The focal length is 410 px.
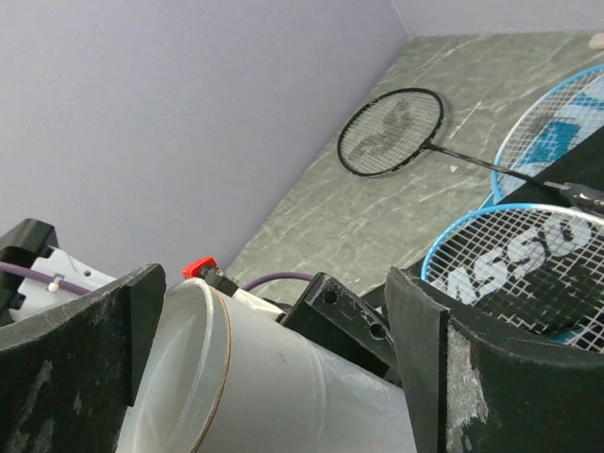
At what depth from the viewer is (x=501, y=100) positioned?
63.2cm

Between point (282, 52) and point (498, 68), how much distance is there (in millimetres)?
385

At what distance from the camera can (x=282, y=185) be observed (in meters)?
0.887

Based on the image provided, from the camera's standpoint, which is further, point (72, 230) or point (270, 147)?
point (270, 147)

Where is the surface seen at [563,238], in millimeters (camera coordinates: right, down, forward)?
(276, 12, 436)

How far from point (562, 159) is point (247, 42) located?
0.549 meters

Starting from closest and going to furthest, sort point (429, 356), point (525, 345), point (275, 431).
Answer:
point (525, 345) < point (429, 356) < point (275, 431)

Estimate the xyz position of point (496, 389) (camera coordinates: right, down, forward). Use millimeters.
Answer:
(33, 27, 69)

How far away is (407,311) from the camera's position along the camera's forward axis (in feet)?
0.388

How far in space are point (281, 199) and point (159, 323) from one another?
0.749 meters

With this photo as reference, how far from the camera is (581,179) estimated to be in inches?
18.00

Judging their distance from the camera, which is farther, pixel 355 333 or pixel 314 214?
pixel 314 214

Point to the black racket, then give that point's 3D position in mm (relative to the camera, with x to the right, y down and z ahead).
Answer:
(390, 131), at (164, -177, 766)

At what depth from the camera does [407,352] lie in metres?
0.119

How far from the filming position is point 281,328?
14.9cm

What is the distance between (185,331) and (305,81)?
76.7 centimetres

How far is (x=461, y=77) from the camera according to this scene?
71.9 cm

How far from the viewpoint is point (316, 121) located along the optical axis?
0.872 m

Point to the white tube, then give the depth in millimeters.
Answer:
(262, 396), 121 millimeters

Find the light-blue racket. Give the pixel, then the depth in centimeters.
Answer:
[560,274], 41.7 centimeters
